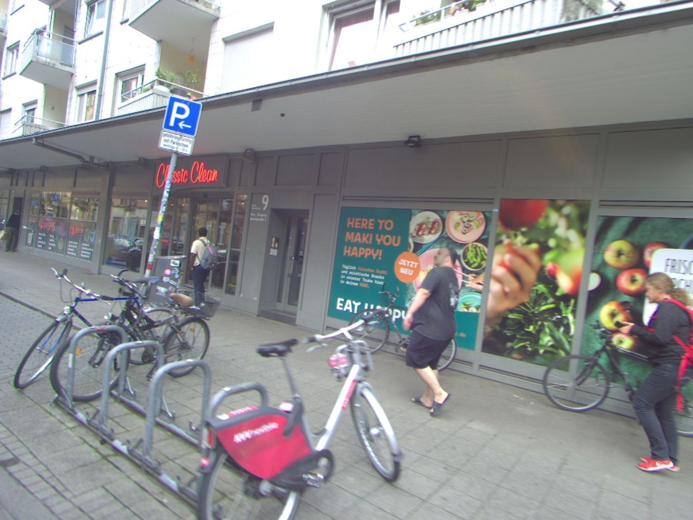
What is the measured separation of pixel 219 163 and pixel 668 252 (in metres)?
8.57

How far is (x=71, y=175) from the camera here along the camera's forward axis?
15.2 m

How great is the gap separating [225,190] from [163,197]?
317cm

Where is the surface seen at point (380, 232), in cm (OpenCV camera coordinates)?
(58, -45, 722)

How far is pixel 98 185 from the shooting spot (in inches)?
541

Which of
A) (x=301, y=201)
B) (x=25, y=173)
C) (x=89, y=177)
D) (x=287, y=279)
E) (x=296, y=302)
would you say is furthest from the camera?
(x=25, y=173)

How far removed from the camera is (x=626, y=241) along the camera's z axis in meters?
5.16

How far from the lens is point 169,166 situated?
36.4 feet

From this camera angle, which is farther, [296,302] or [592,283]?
[296,302]

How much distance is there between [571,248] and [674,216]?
3.58ft

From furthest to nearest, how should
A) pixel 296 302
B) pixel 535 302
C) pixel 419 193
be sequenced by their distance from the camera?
1. pixel 296 302
2. pixel 419 193
3. pixel 535 302

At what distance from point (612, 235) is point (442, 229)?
7.34 feet

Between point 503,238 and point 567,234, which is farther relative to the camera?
point 503,238

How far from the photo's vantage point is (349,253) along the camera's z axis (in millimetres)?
7573

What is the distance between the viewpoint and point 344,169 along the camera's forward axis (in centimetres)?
782

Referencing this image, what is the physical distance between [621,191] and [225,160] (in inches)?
305

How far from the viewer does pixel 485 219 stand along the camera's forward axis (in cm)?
621

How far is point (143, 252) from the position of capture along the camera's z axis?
11765 millimetres

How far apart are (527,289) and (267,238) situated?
5220mm

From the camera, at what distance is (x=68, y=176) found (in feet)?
50.3

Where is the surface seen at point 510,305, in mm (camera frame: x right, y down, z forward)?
(2264, 608, 5895)

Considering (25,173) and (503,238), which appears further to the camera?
(25,173)

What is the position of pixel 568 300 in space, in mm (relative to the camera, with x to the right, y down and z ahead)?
(2810, 499, 5393)
